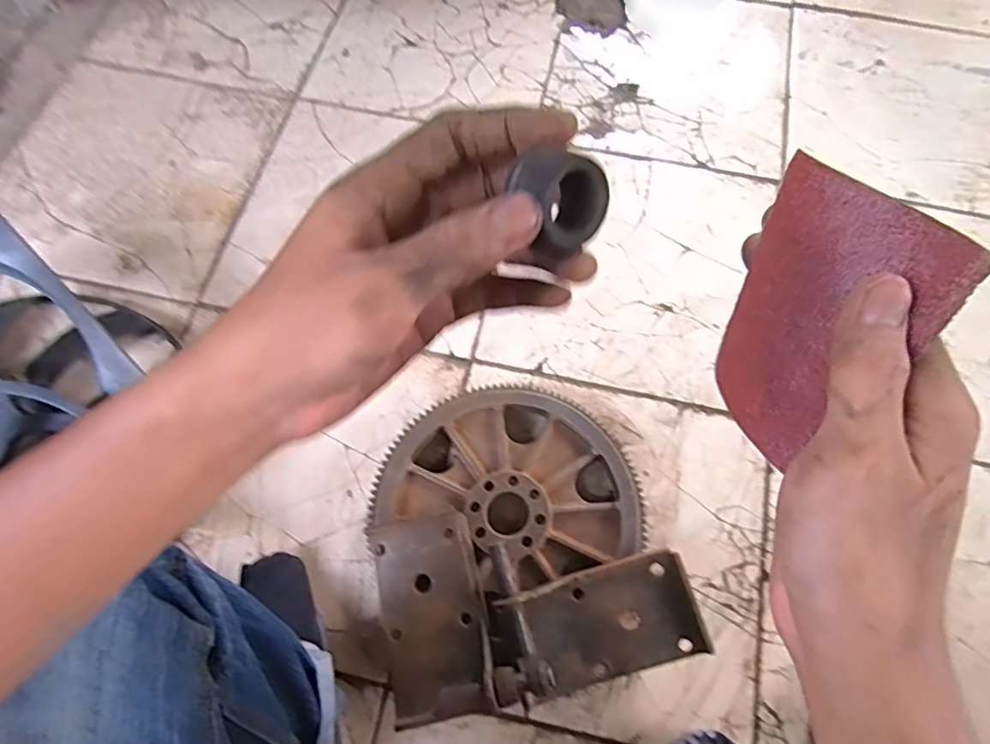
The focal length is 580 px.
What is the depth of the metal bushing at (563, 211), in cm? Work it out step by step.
Opposite edges: (531, 149), (580, 249)
Actual size ≈ 3.7 cm
Size in pixels = sqrt((580 - 531)^2 + (249 - 149)^2) = 111 px
Distance from the camera = focal length * actual size / size in pixels = 580 * 3.7 / 111 = 19.3 cm
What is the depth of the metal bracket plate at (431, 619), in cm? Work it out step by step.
Opposite edges: (419, 518), (447, 718)
Actual size ≈ 21.6 cm
Size in pixels = sqrt((447 - 419)^2 + (718 - 518)^2) = 202 px
Distance from the camera = focal length * actual size / size in pixels = 580 * 21.6 / 202 = 62.0 cm
